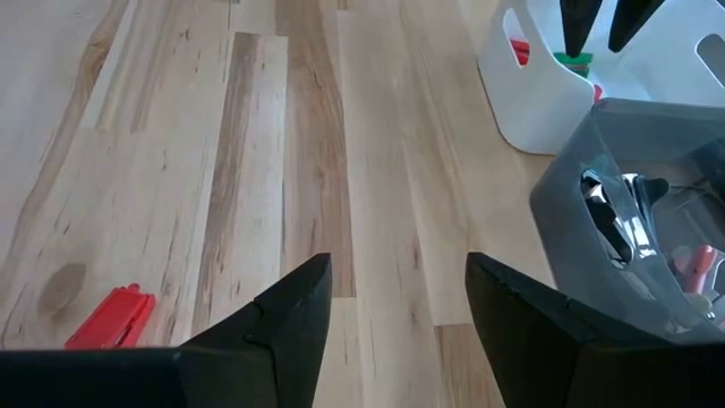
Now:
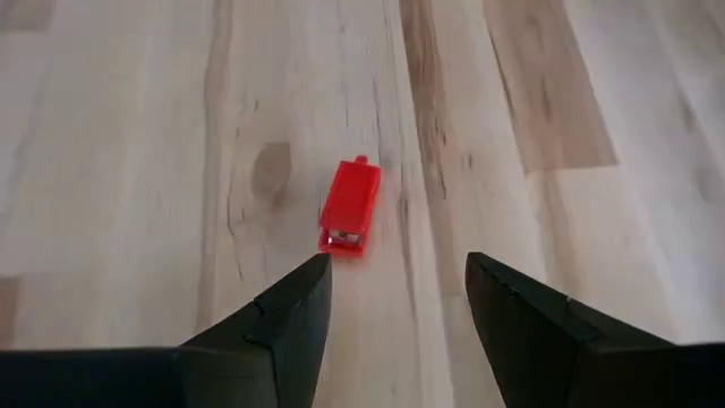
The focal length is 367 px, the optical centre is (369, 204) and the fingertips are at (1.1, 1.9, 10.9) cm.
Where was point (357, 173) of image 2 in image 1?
[124, 299]
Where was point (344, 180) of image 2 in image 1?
[108, 307]
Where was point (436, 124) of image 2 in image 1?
[218, 255]
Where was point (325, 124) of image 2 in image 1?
[124, 250]
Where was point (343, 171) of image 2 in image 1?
[112, 297]
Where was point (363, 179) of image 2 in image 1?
[125, 306]
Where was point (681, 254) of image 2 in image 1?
[386, 369]
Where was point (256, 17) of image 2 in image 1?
[91, 150]
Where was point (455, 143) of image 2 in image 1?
[230, 273]
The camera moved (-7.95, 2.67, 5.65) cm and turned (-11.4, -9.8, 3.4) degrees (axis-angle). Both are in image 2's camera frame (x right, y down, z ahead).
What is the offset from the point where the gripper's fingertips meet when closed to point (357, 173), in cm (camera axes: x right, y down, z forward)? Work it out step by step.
In image 1: (124, 299)
Lens distortion: small
With the camera's turn undone = (124, 299) rotated by (11.4, 9.8, -3.4) degrees = (215, 230)
Disparity in x = 215 - 357 = -142 px
Pixels from centre = 215 - 369 = -154 px
Depth = (focal length × move right - pixels from centre × move ahead) / disparity = (367 × (-7.95) - (-154) × 5.65) / (-142) = (-2917.65 - (-870.1)) / (-142) = -2047.55 / (-142) = 14.4 cm
Right of the camera = (x - centre x) × depth / focal length = (357 - 369) × 14.4 / 367 = -0.5 cm
Down from the camera = (y - centre y) × depth / focal length = (173 - 204) × 14.4 / 367 = -1.2 cm
From the fingertips = (right, down, depth) - fingertips = (-0.5, -1.2, 14.4) - (1.1, 1.9, 10.9) = (-1.6, -3.1, 3.5) cm
If I closed now, would that point be between the fingertips? no
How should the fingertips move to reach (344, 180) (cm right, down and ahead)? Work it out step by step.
In image 1: (108, 307)
Lens distortion: small
With the camera's turn undone = (108, 307) rotated by (11.4, 9.8, -3.4) degrees = (204, 237)
Disparity in x = 204 - 344 = -140 px
Pixels from centre = 204 - 369 = -165 px
Depth = (focal length × move right - pixels from centre × move ahead) / disparity = (367 × (-7.95) - (-165) × 5.65) / (-140) = (-2917.65 - (-932.25)) / (-140) = -1985.4 / (-140) = 14.2 cm
Right of the camera = (x - centre x) × depth / focal length = (344 - 369) × 14.2 / 367 = -1.0 cm
Down from the camera = (y - centre y) × depth / focal length = (180 - 204) × 14.2 / 367 = -0.9 cm
From the fingertips = (right, down, depth) - fingertips = (-1.0, -0.9, 14.2) - (1.1, 1.9, 10.9) = (-2.1, -2.8, 3.3) cm
If I closed now, would that point be between the fingertips? no
